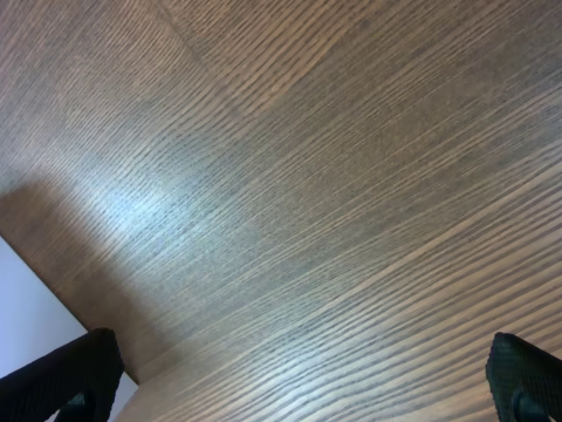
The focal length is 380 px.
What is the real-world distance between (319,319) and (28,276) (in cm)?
22.6

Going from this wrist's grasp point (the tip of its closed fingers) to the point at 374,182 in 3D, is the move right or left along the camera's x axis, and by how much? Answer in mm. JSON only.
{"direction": "right", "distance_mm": 49}

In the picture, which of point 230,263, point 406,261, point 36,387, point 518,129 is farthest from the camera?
point 230,263

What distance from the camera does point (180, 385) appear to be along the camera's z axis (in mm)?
314

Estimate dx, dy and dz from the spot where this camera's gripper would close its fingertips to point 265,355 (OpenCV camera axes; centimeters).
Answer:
(-1.7, 7.3, 18.8)

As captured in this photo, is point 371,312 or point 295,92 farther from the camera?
point 371,312

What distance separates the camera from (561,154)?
0.619 ft

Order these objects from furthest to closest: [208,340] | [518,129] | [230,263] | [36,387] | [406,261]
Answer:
[208,340] > [230,263] > [406,261] > [518,129] > [36,387]

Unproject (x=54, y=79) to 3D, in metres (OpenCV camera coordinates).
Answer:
(-0.143, -0.083, 0.247)

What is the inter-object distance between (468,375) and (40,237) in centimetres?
32.4

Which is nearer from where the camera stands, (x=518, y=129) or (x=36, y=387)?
(x=36, y=387)

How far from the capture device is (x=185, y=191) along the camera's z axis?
0.824ft

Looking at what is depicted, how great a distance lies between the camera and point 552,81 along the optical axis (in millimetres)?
179

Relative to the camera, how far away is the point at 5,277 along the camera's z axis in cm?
29.0

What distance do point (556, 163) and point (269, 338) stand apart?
0.211 metres

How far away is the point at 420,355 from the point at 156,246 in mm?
197

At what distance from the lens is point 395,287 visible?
0.238 metres

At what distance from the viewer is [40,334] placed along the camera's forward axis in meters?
0.288

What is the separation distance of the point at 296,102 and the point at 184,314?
0.578 ft

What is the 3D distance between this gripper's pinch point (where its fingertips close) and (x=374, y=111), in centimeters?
14.9

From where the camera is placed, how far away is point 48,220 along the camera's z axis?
28.8cm

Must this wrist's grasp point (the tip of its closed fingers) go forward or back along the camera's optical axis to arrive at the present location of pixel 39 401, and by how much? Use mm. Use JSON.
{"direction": "back", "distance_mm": 25}

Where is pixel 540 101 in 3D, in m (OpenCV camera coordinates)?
(0.132, -0.056, 0.183)

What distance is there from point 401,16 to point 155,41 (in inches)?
5.42

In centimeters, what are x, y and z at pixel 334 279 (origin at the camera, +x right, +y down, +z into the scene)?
(3.5, 4.5, 24.7)

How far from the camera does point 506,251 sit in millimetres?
213

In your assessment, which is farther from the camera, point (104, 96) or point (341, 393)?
point (341, 393)
